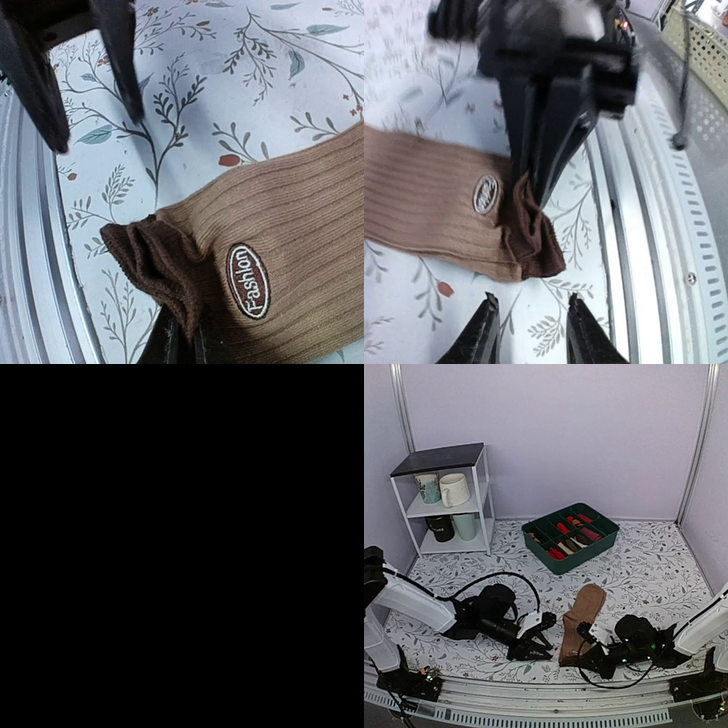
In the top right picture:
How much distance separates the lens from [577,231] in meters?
0.175

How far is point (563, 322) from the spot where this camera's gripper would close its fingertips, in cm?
5.8

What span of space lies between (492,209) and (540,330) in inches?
3.07

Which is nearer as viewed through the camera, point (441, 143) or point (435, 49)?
point (441, 143)

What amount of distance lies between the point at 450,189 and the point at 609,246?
0.374 ft

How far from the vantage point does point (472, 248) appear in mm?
138

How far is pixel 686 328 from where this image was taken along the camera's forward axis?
0.156 meters

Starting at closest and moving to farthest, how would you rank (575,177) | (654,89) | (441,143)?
1. (441,143)
2. (575,177)
3. (654,89)

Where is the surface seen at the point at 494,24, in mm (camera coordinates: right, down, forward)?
(-14, -44, 62)

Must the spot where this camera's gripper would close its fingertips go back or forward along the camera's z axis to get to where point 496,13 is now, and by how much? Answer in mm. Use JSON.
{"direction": "back", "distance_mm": 34}

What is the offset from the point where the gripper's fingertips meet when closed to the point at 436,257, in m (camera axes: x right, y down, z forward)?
(-0.058, -0.006, 0.040)

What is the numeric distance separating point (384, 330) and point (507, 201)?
0.352 ft

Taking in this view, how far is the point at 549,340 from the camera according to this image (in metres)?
0.131

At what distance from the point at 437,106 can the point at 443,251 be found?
0.123 m

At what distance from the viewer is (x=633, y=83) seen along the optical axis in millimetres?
137

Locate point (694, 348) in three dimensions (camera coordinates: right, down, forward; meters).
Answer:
(0.116, 0.128, 0.148)

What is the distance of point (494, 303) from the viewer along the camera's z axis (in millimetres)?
88

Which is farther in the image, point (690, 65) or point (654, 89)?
point (690, 65)

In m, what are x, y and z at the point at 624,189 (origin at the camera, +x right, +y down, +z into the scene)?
(0.065, 0.007, 0.208)

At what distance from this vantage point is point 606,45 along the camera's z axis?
0.401 ft

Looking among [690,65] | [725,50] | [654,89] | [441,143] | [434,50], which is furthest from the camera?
[690,65]

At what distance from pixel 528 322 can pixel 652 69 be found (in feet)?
1.252

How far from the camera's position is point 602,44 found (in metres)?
0.122

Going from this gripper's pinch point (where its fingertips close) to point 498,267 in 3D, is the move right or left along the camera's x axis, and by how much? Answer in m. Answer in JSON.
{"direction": "left", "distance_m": 0.022}

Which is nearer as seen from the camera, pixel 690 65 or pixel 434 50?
pixel 434 50

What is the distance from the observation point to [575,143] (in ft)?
0.564

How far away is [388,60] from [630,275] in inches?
11.47
